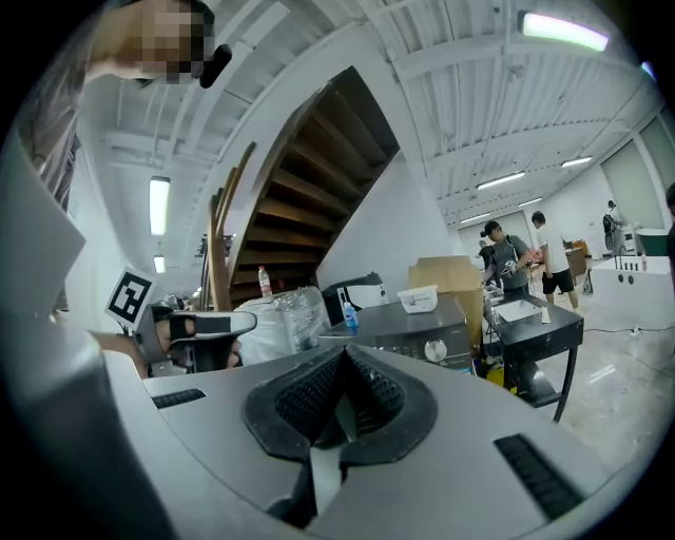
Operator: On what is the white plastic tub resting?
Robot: On the dark appliance with a round knob.
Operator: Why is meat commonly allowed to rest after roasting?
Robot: Resting allows the meat to retain more of its juices when it is sliced.
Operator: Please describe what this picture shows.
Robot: A fisheye view over a gripper shows a bright, white-walled workspace with a wooden staircase, assorted items on and around a dark appliance, and several people standing in the background.
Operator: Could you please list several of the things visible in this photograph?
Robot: The photograph shows a wooden staircase, a cardboard box, bottles, a white tub, a black cart, ceiling lights and several people.
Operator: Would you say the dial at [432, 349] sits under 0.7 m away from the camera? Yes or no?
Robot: yes
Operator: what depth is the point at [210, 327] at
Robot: 0.15 m
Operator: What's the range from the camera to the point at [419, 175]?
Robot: 1.77 m
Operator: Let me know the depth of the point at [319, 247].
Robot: 2.04 m
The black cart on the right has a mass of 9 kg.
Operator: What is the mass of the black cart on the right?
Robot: The black cart on the right has a mass of 9 kg.
